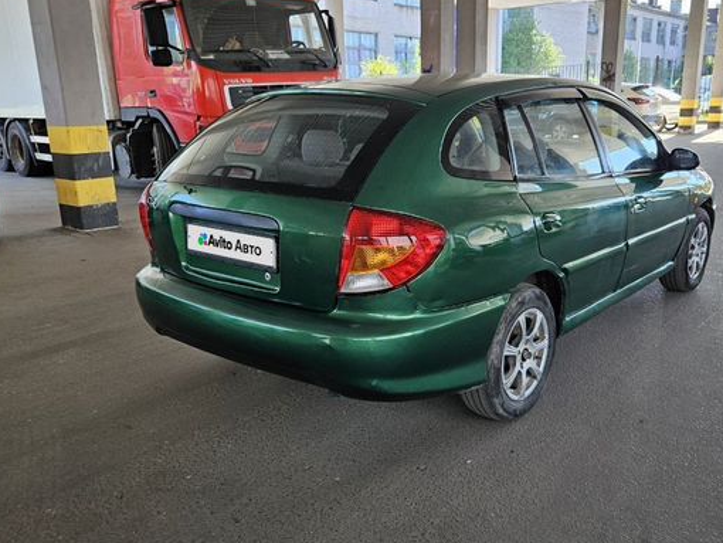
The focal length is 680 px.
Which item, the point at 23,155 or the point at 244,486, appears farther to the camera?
the point at 23,155

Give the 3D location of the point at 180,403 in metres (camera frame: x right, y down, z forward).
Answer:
(-0.86, 0.63, 3.30)

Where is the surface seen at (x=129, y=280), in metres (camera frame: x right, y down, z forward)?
(-1.84, 0.07, 5.53)

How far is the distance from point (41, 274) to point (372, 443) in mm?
4031

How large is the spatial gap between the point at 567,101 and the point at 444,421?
1757mm

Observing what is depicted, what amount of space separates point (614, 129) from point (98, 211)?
5.75 meters

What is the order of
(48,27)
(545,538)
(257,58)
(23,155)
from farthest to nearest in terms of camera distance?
1. (23,155)
2. (257,58)
3. (48,27)
4. (545,538)

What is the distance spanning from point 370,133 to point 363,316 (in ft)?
2.47

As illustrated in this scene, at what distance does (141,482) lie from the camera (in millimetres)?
2639

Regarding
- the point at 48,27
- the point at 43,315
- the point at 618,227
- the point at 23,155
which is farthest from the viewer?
the point at 23,155

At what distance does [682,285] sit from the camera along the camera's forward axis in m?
4.71

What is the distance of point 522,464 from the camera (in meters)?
2.67

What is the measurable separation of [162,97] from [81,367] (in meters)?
5.43

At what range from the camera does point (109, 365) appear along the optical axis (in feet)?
12.5

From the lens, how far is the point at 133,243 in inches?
272

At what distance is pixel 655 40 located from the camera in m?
64.5

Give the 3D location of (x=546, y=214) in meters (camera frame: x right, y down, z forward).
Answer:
(0.81, -0.25, 2.91)

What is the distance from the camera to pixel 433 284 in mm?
2478

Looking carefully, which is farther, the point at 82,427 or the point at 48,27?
the point at 48,27

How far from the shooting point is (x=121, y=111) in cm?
917

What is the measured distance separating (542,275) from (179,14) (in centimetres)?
654

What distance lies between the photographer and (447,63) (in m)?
11.3
